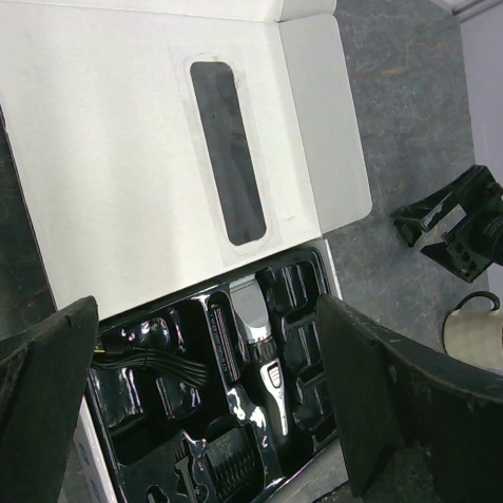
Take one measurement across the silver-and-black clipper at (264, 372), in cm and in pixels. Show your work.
True span ≈ 15.5 cm
Edges: (242, 278), (282, 444)
Span in pixels = √((282 − 242)² + (444 − 278)²) = 171 px
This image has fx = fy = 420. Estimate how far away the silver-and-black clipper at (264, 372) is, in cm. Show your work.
Depth = focal length × true span ÷ span in pixels = 420 × 15.5 ÷ 171 = 38.1 cm
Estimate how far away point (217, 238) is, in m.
0.334
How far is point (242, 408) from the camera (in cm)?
35.2
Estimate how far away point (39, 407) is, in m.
0.097
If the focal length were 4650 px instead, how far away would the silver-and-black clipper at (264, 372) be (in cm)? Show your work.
Depth = focal length × true span ÷ span in pixels = 4650 × 15.5 ÷ 171 = 421.5 cm
